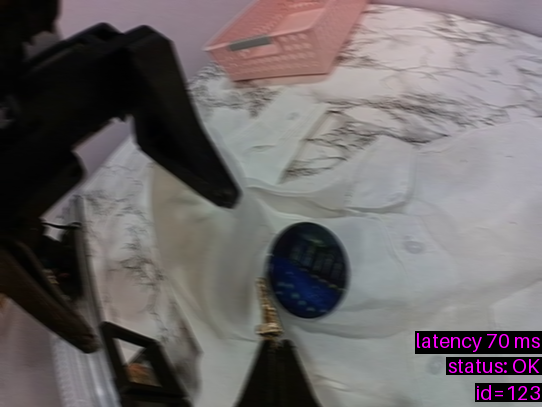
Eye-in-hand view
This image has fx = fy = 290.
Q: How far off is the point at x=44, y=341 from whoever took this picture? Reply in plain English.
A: It's roughly 36.6 centimeters from the lens.
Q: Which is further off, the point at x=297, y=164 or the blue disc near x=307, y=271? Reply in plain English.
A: The point at x=297, y=164 is the more distant one.
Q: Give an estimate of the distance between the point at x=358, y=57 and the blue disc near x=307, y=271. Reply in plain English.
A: Somewhere around 36.7 centimeters.
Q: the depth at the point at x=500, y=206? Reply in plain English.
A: Roughly 18.4 centimeters.
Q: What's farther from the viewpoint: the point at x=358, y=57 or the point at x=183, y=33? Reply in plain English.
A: The more distant is the point at x=183, y=33.
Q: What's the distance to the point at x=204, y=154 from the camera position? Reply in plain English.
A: Close to 11.0 centimeters.
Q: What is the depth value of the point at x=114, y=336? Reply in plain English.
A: About 19.8 centimeters.
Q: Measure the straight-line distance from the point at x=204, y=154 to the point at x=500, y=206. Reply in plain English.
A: 22.4 centimeters
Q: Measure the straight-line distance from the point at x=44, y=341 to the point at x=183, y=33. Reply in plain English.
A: Estimated: 69.3 centimeters.
